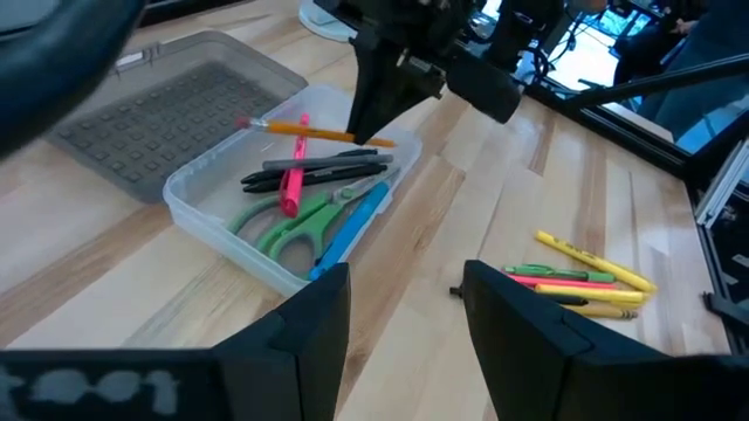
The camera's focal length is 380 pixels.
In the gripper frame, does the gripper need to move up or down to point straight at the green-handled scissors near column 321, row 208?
Go down.
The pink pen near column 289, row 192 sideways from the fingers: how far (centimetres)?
Approximately 8.1 centimetres left.
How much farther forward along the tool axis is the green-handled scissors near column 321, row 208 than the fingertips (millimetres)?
209 millimetres along the approach axis.
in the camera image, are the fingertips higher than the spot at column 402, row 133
No.
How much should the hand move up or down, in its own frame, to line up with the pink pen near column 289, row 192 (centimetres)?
The gripper's vertical error to the pink pen near column 289, row 192, expressed in its own frame, is 3.1 centimetres down.
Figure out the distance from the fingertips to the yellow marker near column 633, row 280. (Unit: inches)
15.3 inches, roughly.
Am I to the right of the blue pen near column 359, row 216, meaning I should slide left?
Yes
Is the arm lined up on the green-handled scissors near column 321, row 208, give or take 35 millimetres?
No
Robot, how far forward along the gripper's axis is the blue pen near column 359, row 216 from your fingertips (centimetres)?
About 20.0 centimetres along the axis.
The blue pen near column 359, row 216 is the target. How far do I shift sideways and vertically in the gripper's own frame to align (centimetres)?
The alignment correction needed for the blue pen near column 359, row 216 in the gripper's frame is 2.5 centimetres left and 5.4 centimetres down.
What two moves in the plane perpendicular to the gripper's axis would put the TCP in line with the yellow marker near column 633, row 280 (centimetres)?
The gripper should go 25.9 centimetres right and 14.4 centimetres down.
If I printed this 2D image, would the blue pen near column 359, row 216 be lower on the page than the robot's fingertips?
No.
